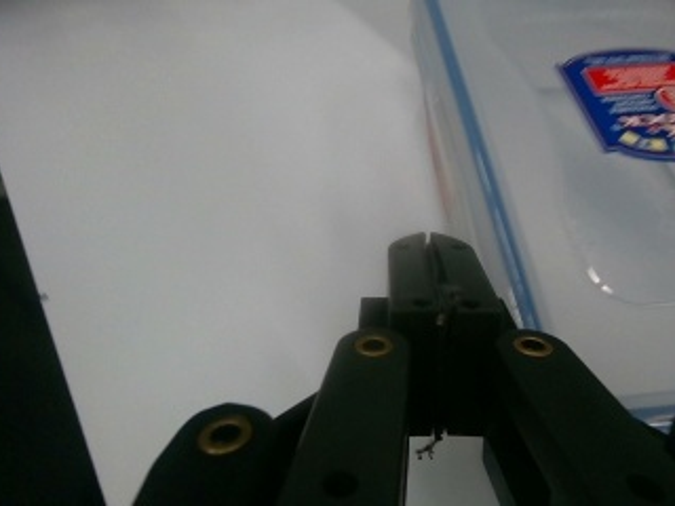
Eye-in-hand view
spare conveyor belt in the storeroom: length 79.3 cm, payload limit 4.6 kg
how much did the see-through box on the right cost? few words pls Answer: Can't tell from the photo.
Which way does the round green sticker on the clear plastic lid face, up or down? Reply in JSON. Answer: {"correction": "the sticker is not round and green; it is a blue fan-like shape with a red band", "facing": "up"}
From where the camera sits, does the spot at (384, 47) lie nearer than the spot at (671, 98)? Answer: No
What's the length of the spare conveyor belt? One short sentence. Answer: The spare conveyor belt is 79.3 cm long.
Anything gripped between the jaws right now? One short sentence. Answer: No, the jaws look closed with nothing held between them.
